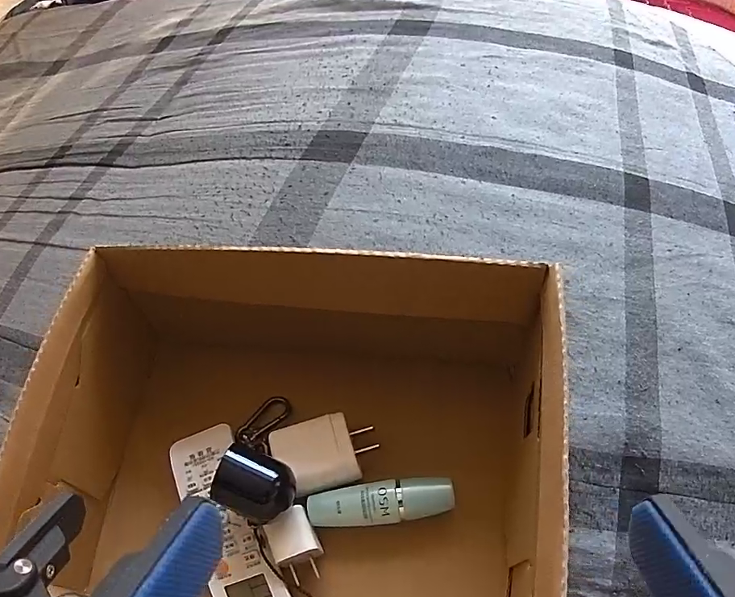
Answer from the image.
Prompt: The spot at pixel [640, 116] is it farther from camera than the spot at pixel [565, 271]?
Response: Yes

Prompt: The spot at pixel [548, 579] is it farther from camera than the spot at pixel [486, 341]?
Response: No

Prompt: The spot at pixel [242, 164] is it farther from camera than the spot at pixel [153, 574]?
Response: Yes

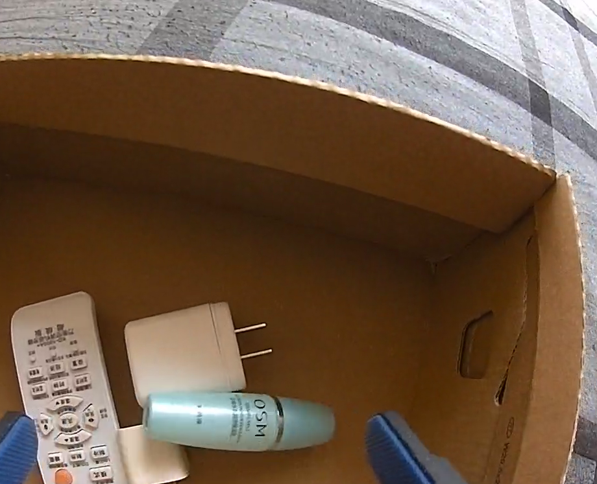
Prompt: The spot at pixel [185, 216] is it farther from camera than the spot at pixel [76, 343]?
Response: Yes

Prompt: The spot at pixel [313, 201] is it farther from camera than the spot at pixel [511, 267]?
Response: Yes

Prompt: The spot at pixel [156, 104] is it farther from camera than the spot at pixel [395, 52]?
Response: No

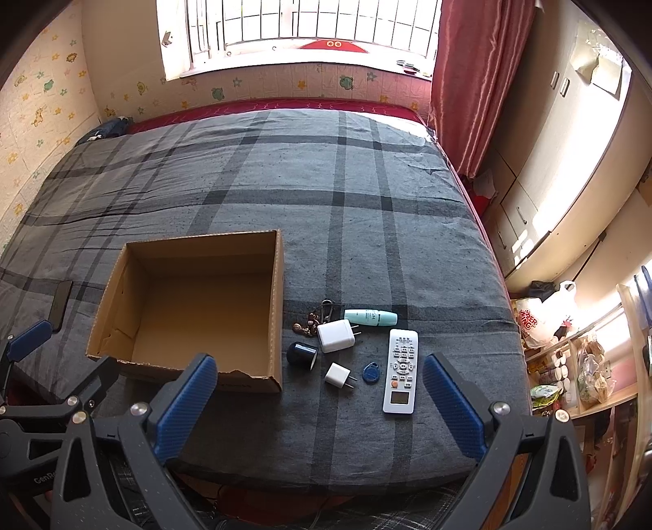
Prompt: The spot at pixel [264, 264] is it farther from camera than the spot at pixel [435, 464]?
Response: Yes

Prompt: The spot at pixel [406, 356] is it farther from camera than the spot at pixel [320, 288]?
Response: No

